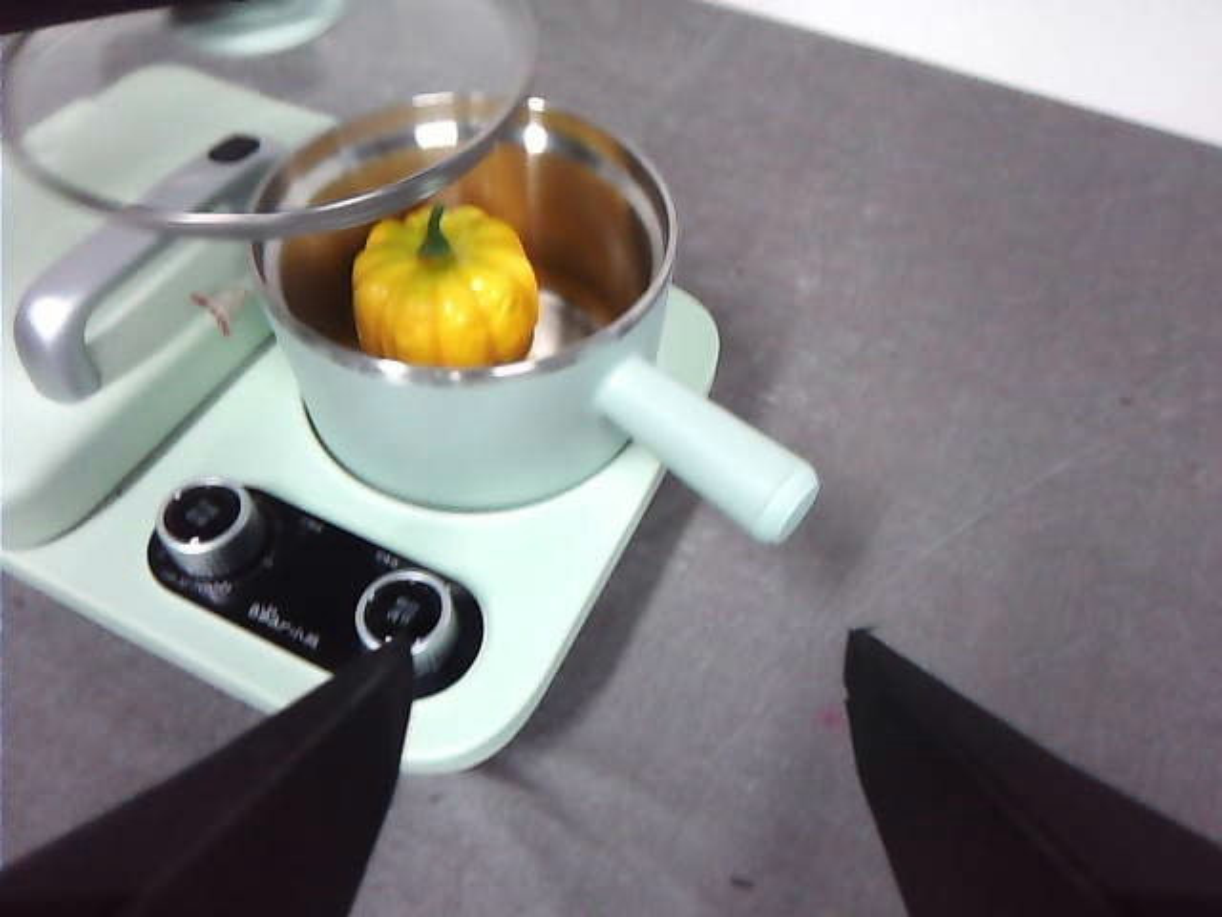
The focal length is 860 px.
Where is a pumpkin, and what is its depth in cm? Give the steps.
Position in the image: (445, 289)
Edge pixels: (352, 286), (539, 286)
Span in the image = 539 - 352 = 187 px
Real span: about 7.7 cm
Depth = focal length * real span / span in the image = 860 * 7.7 / 187 = 35.4 cm
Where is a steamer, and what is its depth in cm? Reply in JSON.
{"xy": [476, 430], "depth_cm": 30.1}
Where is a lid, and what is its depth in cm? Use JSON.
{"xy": [268, 115], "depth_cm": 43.8}
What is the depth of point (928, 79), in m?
0.66
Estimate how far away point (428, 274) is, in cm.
35.1
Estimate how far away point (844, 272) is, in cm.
52.4
